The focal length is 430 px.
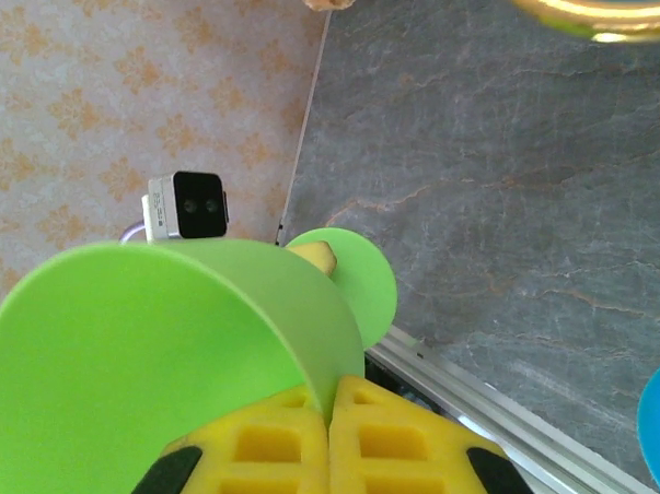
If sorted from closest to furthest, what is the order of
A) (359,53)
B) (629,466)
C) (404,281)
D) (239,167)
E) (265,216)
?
(629,466), (404,281), (359,53), (239,167), (265,216)

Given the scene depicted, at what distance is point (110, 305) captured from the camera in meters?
0.115

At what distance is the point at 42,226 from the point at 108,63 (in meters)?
0.218

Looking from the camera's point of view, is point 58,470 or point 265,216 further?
point 265,216

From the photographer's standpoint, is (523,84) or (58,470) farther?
(523,84)

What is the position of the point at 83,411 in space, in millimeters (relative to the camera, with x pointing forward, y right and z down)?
(117, -67, 45)

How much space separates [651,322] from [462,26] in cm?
32.2

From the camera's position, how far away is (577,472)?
34.3 centimetres

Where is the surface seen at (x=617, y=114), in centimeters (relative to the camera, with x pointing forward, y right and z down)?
(32.5, 22.3, -10.3)

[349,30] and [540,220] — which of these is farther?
[349,30]

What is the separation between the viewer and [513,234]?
38.5 cm

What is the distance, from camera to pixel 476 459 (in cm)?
6.1

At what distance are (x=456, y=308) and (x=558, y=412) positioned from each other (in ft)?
0.406

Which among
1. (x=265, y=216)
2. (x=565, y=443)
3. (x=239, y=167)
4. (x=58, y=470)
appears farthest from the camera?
(x=265, y=216)

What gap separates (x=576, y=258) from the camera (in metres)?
0.346

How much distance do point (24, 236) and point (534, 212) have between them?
57.3 cm

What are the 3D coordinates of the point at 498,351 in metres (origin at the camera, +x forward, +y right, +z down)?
(0.394, 0.156, 0.096)

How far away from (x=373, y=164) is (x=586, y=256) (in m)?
0.260

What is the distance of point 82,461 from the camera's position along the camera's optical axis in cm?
11.5

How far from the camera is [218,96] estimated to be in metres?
0.612

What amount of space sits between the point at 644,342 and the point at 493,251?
136 millimetres

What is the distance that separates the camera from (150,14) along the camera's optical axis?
52.4 cm

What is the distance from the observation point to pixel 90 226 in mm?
563
